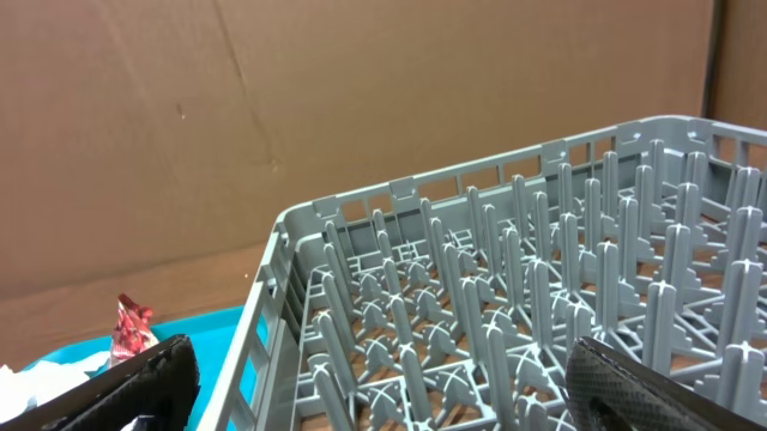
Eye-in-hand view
Is the teal tray at pixel (x=209, y=328) left or right of the robot hand? Left
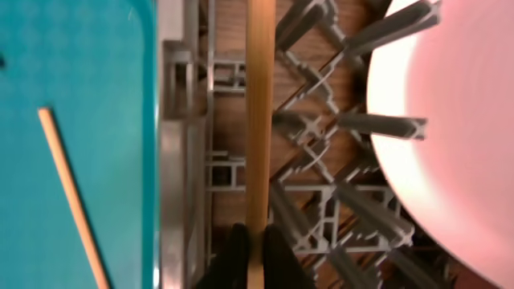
Is the thin wooden chopstick at pixel (x=43, y=111) left or right of the robot hand? Left
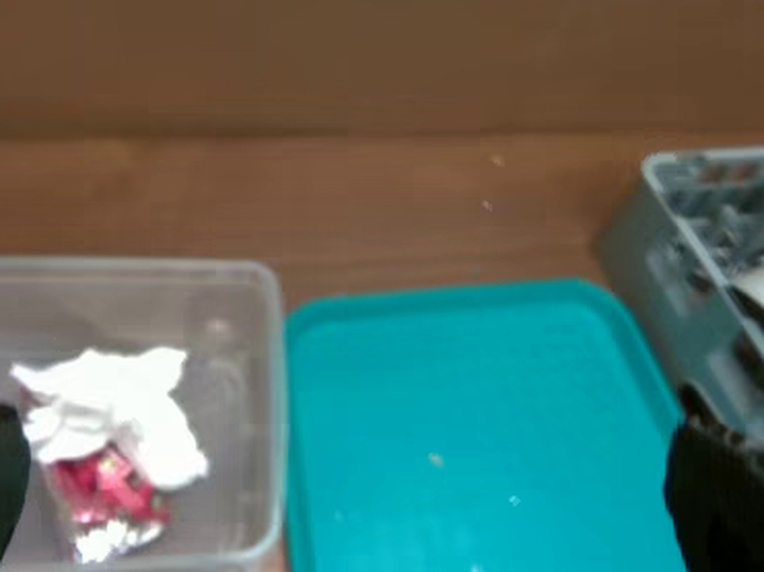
Is the white tissue at pixel (x=103, y=398) left or right of the robot hand? Left
